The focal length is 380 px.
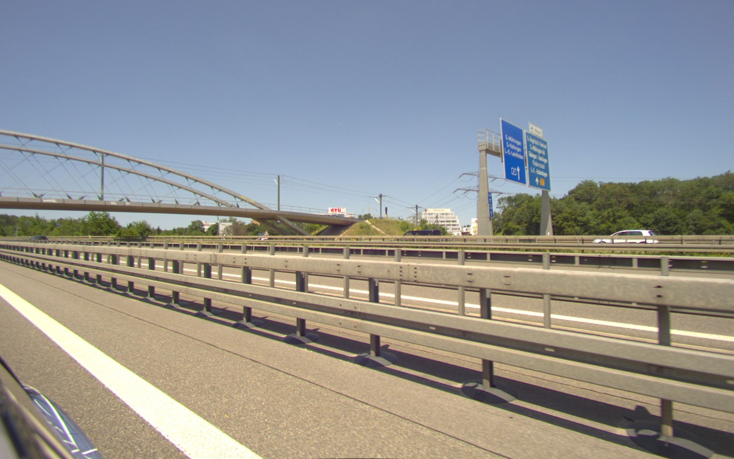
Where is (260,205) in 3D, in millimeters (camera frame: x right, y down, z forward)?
(-17946, -3843, 68295)

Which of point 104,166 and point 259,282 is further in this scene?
point 104,166

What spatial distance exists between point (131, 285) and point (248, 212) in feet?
185

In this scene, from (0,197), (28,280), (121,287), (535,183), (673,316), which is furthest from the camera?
(0,197)

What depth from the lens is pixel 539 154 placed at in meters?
34.6

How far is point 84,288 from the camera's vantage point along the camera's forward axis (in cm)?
1081

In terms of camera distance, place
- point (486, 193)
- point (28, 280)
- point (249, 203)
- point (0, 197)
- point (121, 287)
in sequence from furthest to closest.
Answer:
point (249, 203), point (0, 197), point (486, 193), point (28, 280), point (121, 287)

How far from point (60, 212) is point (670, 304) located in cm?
7264

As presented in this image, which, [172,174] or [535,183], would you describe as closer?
[535,183]

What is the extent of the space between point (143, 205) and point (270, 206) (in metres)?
20.2

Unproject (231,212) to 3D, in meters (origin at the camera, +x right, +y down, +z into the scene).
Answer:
(-21.90, -2.49, 64.26)

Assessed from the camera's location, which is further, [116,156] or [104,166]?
[104,166]

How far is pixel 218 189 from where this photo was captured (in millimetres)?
63479

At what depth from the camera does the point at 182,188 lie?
69152mm

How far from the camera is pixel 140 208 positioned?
5568 centimetres

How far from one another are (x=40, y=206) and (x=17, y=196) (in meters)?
2.47

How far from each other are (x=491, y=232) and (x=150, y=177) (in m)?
60.2

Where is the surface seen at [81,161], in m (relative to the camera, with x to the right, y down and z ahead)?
(-43.79, -10.12, 59.73)

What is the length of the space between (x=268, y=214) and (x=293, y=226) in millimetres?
6155

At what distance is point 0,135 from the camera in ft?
155

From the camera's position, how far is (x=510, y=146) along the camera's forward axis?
30405 millimetres

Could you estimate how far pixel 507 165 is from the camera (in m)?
29.6

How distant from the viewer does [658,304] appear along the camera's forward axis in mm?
2644
